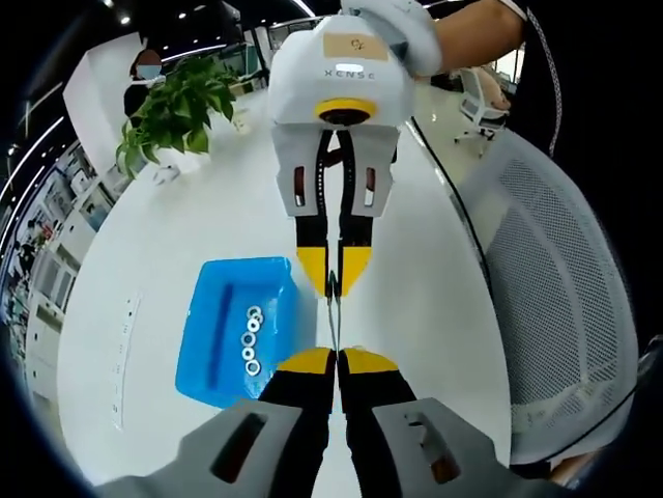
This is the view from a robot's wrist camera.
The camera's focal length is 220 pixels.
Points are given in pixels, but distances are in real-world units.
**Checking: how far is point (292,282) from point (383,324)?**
The segment joining point (292,282) and point (383,324) has a length of 4.5 in.

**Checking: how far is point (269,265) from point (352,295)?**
The segment joining point (269,265) and point (352,295) has a length of 4.1 in.

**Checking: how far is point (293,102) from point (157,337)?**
The segment joining point (293,102) and point (157,337) has a length of 14.3 in.

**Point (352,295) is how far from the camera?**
The scene depth at point (352,295) is 10.1 in.

